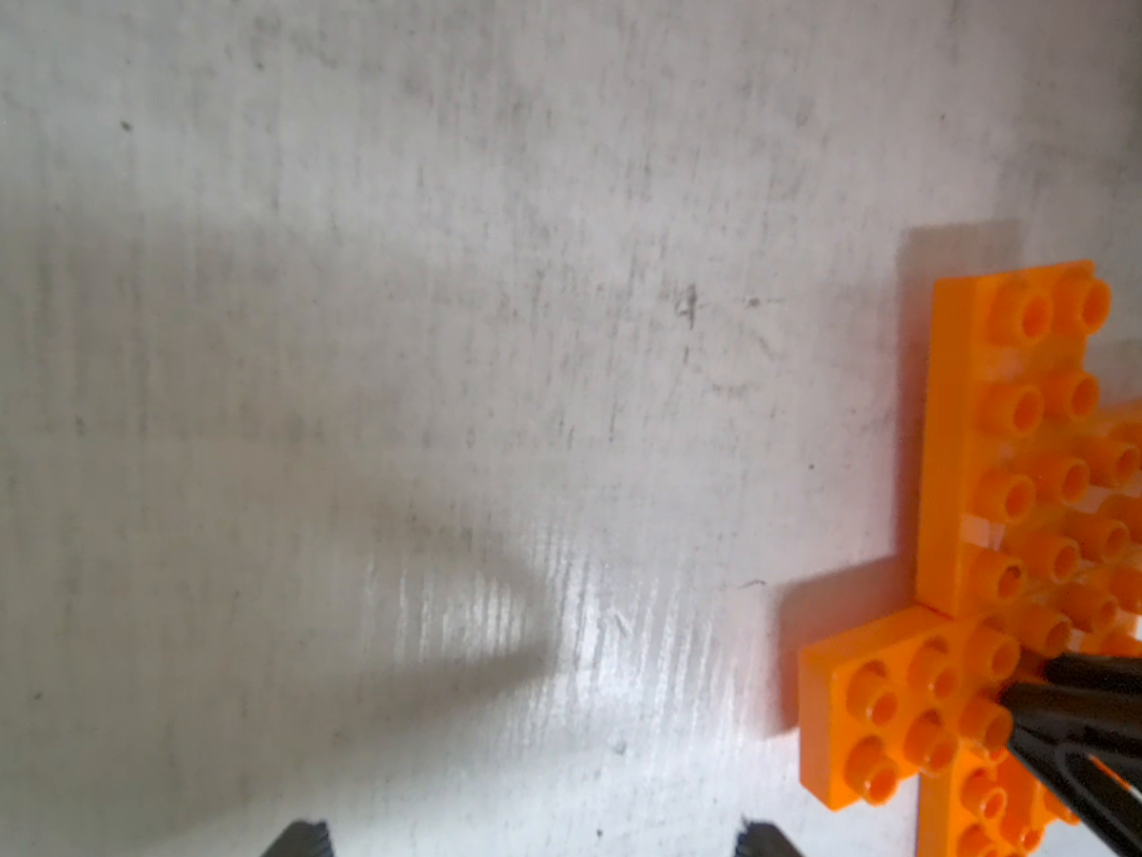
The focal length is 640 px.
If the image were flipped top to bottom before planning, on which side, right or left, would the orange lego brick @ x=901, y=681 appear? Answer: Right.
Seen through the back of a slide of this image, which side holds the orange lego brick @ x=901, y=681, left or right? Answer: Left.
